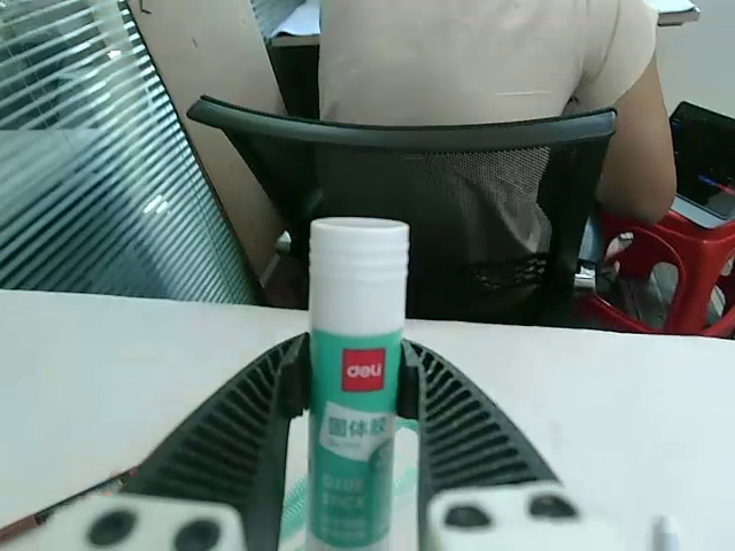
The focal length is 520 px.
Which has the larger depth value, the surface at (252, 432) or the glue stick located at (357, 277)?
the glue stick located at (357, 277)

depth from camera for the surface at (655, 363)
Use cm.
47.0cm

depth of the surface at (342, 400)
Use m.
0.127m

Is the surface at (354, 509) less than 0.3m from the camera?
yes

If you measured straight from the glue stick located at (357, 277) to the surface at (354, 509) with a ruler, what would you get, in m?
0.060m

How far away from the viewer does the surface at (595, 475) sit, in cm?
39.8cm

